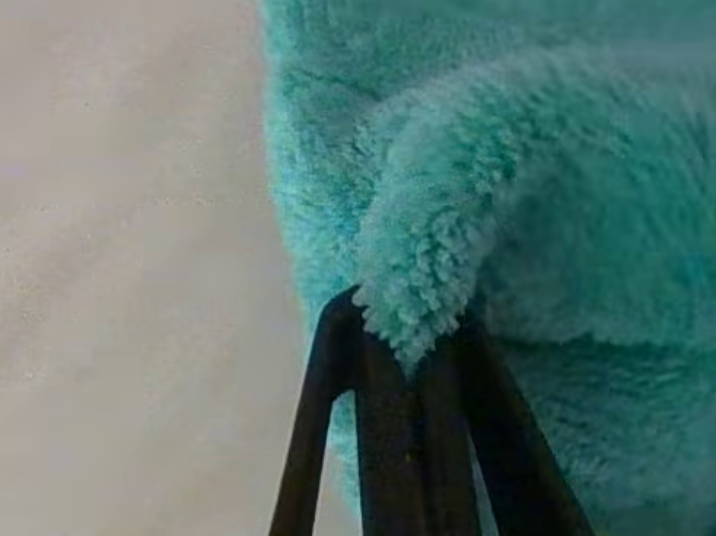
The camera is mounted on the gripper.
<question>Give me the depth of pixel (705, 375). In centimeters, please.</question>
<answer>14.2</answer>
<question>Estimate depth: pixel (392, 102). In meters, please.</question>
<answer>0.152</answer>
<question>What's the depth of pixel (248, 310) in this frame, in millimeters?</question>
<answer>178</answer>
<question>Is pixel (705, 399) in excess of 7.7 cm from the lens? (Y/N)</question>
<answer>Y.</answer>
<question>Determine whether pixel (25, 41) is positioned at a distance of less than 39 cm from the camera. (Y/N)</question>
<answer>Y.</answer>
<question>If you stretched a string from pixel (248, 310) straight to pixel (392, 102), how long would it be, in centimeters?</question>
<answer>5.0</answer>
